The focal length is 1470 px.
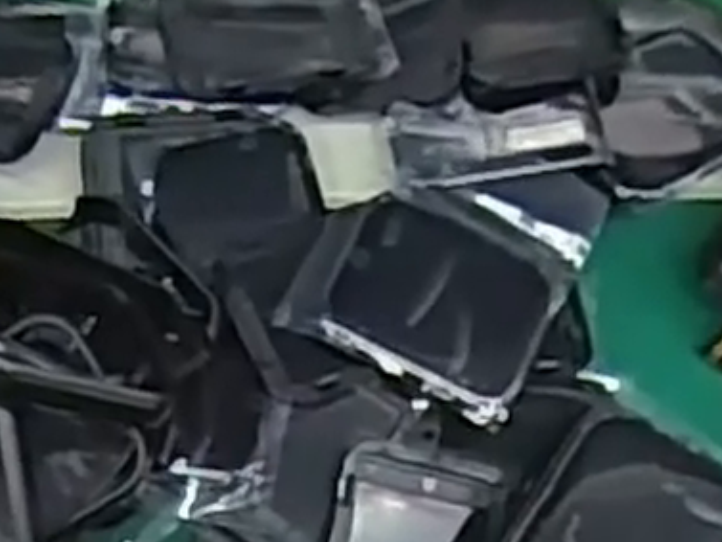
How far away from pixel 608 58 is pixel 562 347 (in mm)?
64

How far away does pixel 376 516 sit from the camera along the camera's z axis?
10.38 inches

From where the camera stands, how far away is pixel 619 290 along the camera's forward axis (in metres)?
0.296

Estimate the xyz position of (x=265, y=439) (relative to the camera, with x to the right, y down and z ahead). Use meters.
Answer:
(-0.017, 0.030, 0.261)

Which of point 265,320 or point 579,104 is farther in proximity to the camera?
point 579,104

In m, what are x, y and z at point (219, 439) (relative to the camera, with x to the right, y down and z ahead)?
(-0.025, 0.030, 0.262)

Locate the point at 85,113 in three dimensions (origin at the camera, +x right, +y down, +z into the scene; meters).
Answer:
(-0.055, -0.031, 0.291)

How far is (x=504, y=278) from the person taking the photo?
278 millimetres

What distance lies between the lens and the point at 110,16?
305 millimetres

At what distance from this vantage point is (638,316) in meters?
0.296

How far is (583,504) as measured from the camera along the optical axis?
0.854 feet

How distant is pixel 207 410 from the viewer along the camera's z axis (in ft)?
0.869

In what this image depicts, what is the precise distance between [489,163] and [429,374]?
0.146 ft

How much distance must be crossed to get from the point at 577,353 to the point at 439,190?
40 mm

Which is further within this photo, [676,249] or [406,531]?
[676,249]

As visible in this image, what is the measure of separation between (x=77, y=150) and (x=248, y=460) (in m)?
0.073

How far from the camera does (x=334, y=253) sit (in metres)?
0.273

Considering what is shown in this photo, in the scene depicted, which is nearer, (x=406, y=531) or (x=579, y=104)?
(x=406, y=531)

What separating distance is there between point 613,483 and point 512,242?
0.159 ft

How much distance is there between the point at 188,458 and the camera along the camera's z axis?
259 millimetres

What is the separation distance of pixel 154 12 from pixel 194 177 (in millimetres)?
43
